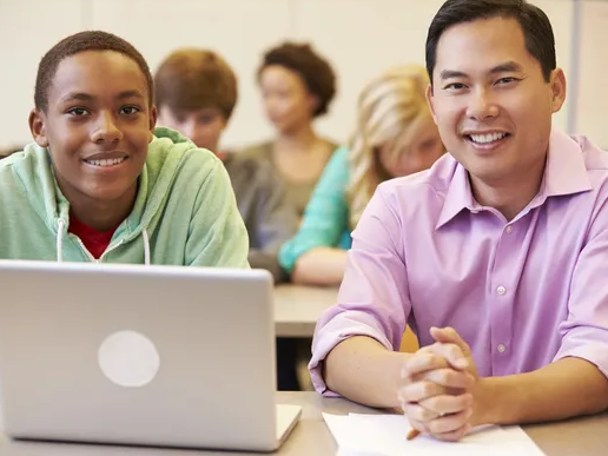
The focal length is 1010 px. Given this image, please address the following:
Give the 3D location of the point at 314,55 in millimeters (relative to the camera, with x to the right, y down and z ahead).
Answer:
(40, -693, 4056)

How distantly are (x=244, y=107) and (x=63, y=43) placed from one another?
322 cm

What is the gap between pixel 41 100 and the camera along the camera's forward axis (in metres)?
1.75

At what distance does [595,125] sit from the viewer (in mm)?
5053

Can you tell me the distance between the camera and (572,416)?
1.42m

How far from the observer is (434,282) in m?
1.72

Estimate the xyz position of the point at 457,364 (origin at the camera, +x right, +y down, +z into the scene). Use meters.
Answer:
(0.20, 0.18, 1.31)

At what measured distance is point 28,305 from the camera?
4.00 feet

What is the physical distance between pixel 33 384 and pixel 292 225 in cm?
243

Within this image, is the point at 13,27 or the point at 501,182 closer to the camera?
the point at 501,182

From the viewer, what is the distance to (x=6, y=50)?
4.82 metres

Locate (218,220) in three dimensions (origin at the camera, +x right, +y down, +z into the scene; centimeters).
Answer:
(-15, -1, 174)

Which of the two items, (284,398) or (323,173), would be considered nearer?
(284,398)

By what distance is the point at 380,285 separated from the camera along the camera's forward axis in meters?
1.68

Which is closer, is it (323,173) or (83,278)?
(83,278)

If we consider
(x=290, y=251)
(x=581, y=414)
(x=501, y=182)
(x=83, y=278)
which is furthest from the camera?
(x=290, y=251)

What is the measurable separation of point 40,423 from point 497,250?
2.65ft

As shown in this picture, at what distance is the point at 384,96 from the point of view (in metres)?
3.13

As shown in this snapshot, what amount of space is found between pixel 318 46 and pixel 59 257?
11.0 ft

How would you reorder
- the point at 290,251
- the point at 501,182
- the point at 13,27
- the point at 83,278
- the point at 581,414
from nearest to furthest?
the point at 83,278, the point at 581,414, the point at 501,182, the point at 290,251, the point at 13,27

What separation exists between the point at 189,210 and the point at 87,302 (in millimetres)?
577

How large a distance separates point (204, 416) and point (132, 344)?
0.42 ft

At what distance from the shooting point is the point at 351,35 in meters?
4.90
